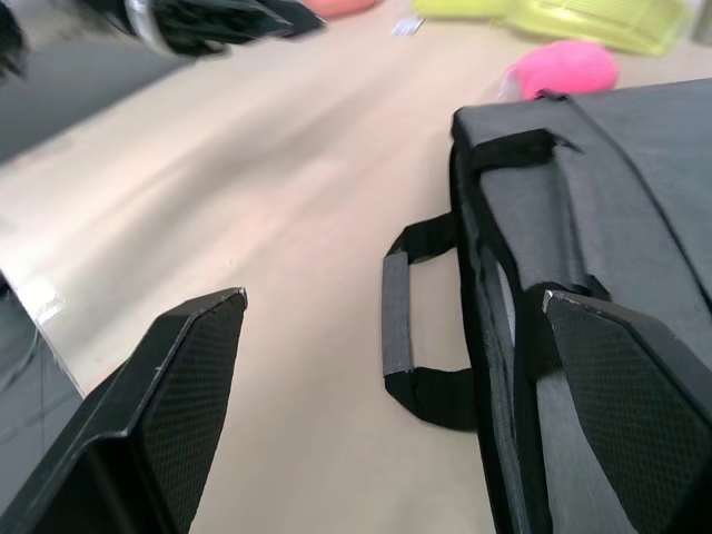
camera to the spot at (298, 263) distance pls approximately 32.8 cm
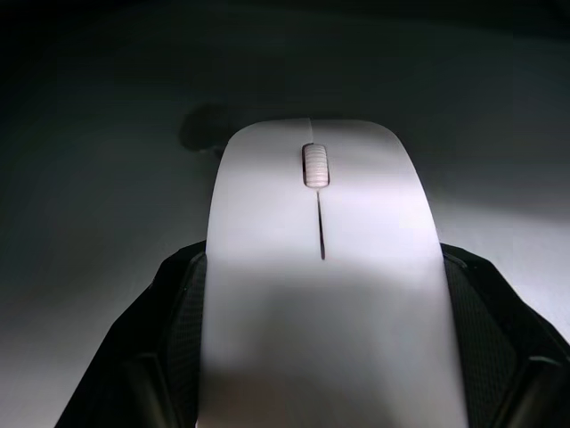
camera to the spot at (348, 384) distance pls approximately 7.0 cm
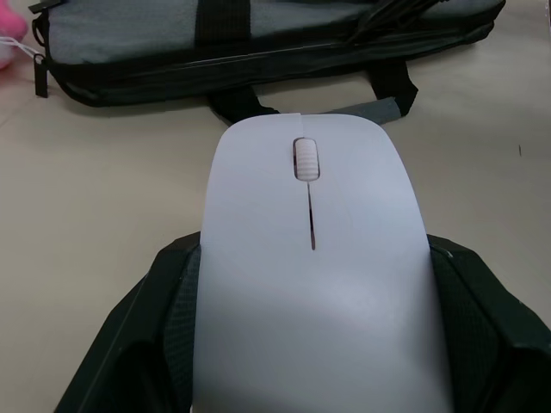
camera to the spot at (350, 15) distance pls approximately 24.4 cm
